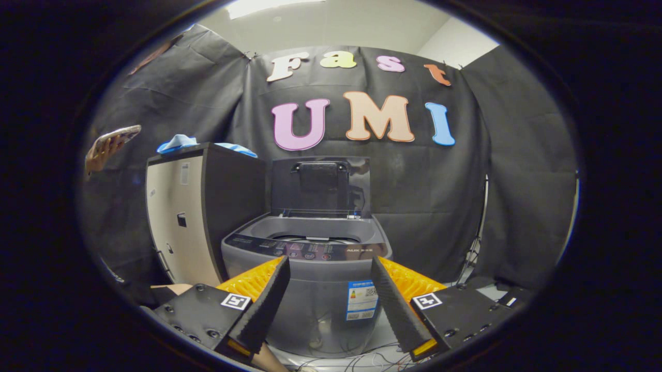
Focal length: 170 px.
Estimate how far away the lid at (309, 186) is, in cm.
58.5
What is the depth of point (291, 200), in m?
0.567
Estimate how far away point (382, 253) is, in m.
0.277
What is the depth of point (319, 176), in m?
0.548
